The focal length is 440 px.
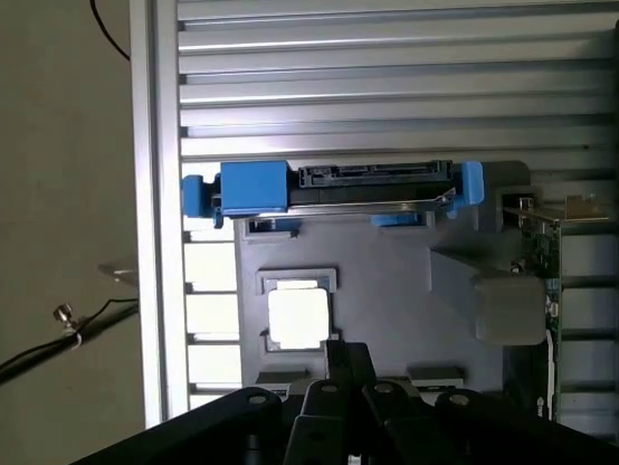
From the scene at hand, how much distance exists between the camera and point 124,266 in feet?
3.93

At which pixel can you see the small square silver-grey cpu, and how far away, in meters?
(296,316), 0.312 meters

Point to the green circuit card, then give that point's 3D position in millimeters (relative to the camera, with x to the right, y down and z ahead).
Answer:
(541, 257), at (136, 15, 256)

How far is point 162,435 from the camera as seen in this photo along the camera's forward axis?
87mm

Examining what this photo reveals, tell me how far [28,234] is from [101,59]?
526 millimetres

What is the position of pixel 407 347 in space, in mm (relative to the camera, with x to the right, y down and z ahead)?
(71, 83, 320)

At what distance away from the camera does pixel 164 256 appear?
340 mm

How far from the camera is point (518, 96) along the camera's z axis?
0.32 metres

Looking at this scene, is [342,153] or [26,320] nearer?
[342,153]

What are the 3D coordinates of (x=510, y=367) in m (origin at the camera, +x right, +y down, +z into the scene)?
(0.134, 0.090, 0.291)

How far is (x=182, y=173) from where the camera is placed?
0.34 metres

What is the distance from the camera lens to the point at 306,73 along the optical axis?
1.072 ft

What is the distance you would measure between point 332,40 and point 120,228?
103.1cm

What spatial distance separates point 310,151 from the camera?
32.9cm

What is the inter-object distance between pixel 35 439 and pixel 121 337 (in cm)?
40.3

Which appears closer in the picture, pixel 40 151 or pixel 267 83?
pixel 267 83

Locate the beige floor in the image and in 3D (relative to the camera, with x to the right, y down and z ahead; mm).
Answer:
(46, 179), at (-732, -148, 1217)

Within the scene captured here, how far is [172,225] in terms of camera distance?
337 mm

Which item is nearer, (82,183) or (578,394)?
(578,394)

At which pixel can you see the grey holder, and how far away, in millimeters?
(402, 293), 319 millimeters

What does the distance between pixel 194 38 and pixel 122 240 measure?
0.98 meters
